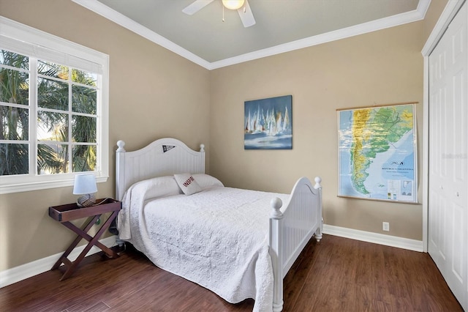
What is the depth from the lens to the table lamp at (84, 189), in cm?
224.2
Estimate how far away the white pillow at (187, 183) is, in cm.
304.1
